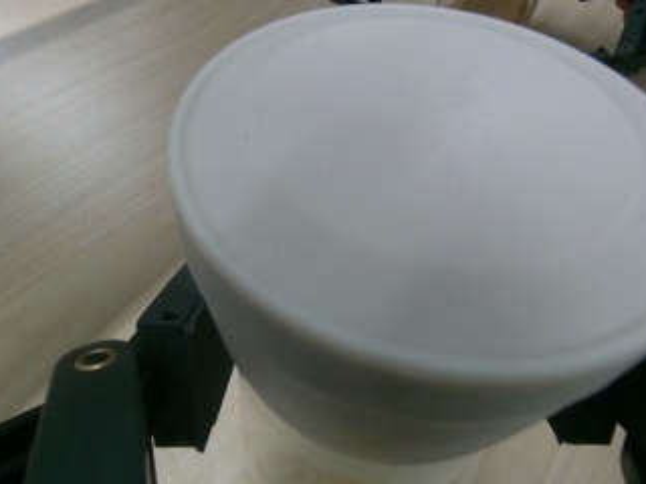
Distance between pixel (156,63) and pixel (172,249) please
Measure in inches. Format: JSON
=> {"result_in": 5.9}
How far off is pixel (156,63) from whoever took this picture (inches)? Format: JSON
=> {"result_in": 10.9}
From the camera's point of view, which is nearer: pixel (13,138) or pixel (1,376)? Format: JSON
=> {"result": "pixel (1,376)"}
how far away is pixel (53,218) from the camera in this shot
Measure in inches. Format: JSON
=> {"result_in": 7.7}
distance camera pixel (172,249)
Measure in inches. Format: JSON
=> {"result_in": 7.6}
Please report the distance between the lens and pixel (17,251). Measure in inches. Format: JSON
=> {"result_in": 7.3}
